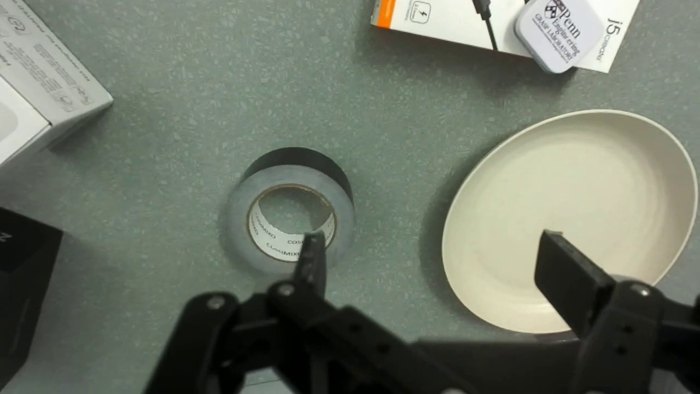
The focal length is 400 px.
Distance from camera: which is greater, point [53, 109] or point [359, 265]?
That would be point [359, 265].

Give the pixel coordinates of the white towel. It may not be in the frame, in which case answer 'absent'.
absent

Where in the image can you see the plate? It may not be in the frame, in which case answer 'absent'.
[575, 181]

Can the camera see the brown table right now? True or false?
false

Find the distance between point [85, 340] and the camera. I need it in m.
Maybe 0.473 m.

